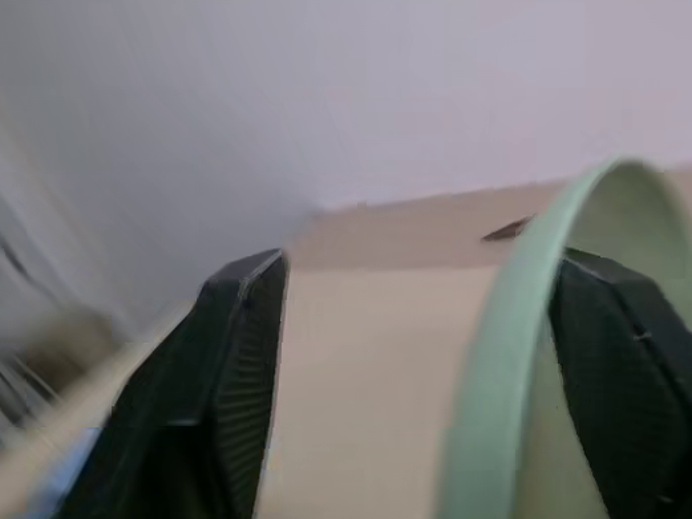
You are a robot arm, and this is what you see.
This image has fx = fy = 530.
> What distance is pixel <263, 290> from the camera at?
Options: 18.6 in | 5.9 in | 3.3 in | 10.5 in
3.3 in
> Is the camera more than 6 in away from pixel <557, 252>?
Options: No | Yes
No
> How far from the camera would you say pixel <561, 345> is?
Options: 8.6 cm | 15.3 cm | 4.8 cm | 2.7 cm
8.6 cm
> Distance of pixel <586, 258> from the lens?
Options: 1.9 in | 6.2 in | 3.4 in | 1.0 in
3.4 in
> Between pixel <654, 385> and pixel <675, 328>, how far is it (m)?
0.009 m
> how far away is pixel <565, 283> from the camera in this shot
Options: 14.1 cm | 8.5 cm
8.5 cm
